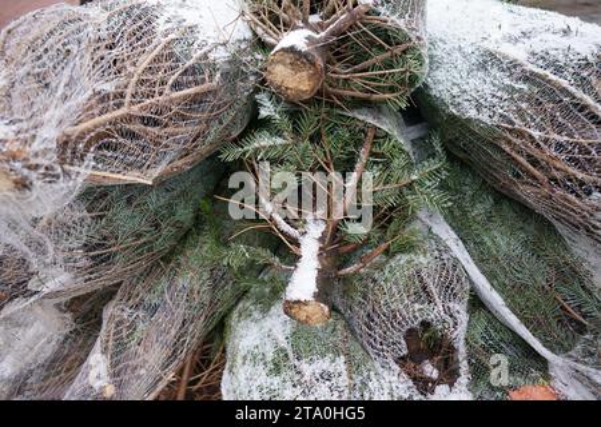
Query: How far back from the lens is the tree trunk near [297, 66]? Roughly is fine. Answer in a sentence.
Result: I'd say 1.5 m.
Query: Does the tree trunk near [297, 66] surpass 0.04 m in width? Answer yes or no.
Result: yes
